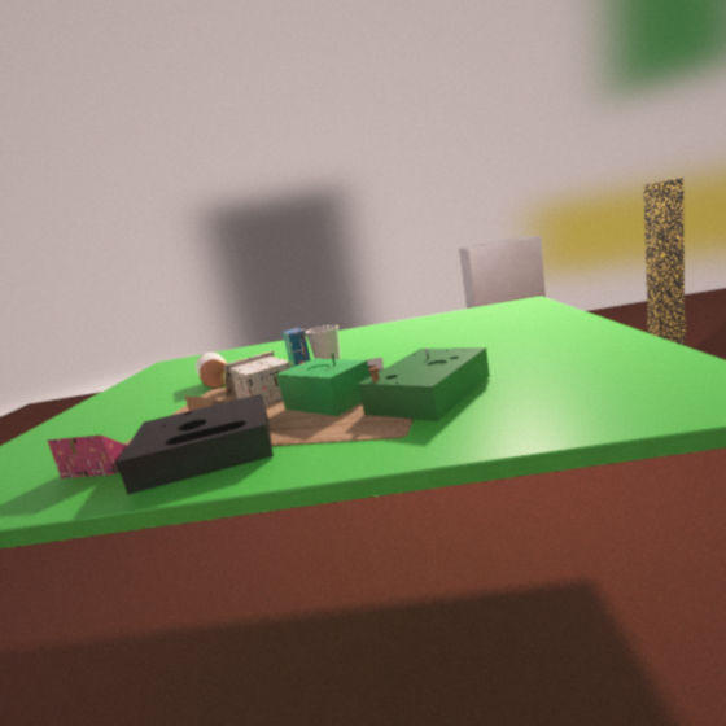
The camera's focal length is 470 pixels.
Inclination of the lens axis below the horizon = 14 degrees
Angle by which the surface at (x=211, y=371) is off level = 90 degrees
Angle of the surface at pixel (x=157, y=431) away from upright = 90 degrees
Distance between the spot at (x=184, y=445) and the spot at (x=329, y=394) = 9.5 inches
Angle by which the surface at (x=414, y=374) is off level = 0 degrees
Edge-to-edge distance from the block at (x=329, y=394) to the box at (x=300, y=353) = 4.8 inches
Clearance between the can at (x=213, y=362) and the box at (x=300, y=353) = 6.1 inches
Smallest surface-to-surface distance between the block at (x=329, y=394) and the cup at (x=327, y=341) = 4.6 inches
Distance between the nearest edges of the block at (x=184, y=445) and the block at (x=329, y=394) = 1.8 inches
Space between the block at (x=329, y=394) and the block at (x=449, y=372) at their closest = 1.5 inches
